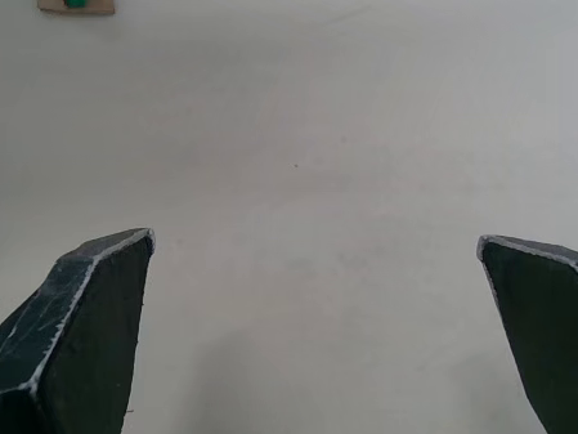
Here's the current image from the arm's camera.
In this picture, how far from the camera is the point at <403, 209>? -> 16.7cm
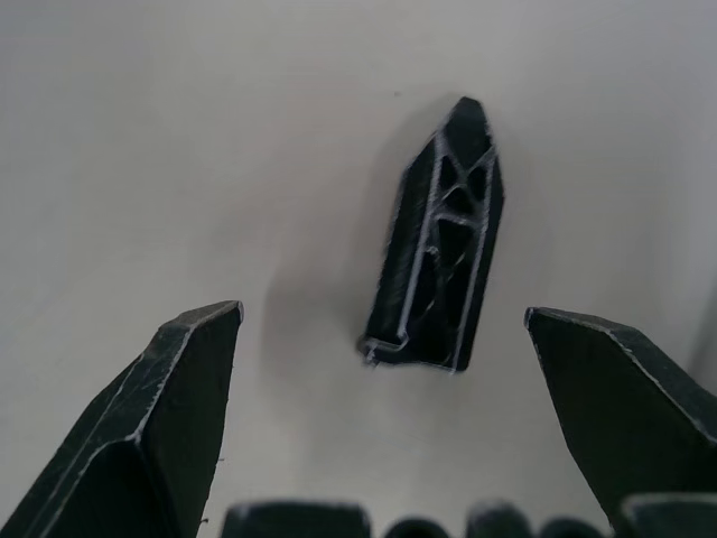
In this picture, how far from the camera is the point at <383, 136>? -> 11.4cm
